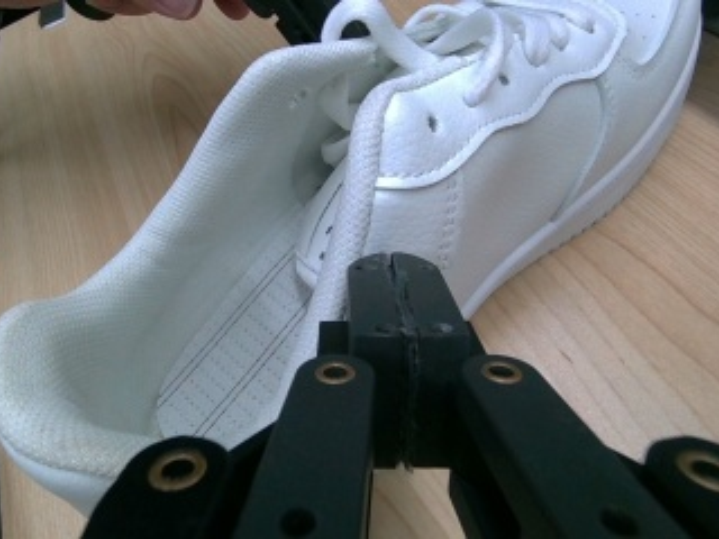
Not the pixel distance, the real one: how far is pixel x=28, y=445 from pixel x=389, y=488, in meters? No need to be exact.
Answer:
0.10 m
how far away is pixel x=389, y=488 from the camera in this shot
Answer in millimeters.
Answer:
157 mm
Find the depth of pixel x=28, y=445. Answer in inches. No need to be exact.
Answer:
4 in
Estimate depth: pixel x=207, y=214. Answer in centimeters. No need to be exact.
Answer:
15 cm
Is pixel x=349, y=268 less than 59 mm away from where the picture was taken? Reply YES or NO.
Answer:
NO
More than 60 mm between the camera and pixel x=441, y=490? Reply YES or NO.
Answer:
YES
